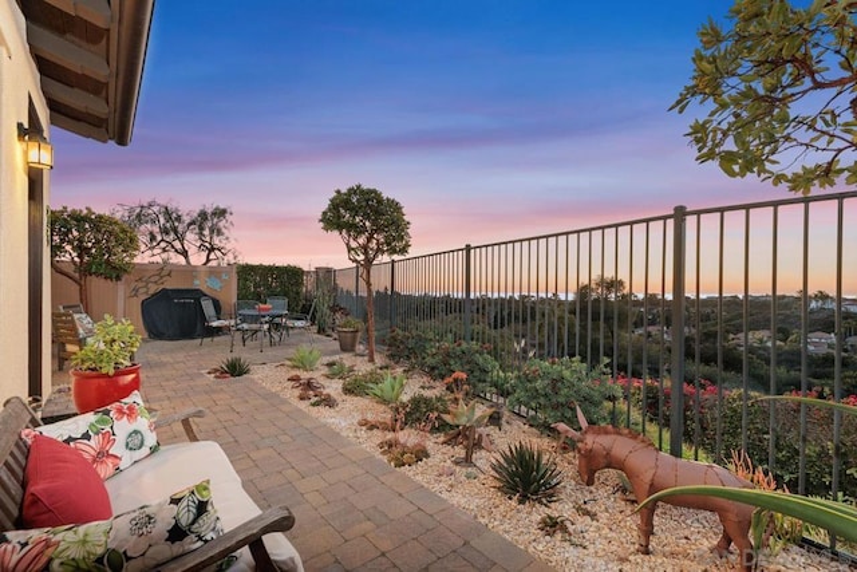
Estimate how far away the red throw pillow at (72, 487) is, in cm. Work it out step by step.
Edge pixels: (38, 434), (38, 528)
Actual span: about 29.6 cm
Apparent span = 528 - 434 = 94 px
Focal length: about 400 px
Distance = focal length * actual span / apparent span = 400 * 29.6 / 94 = 126.0 cm
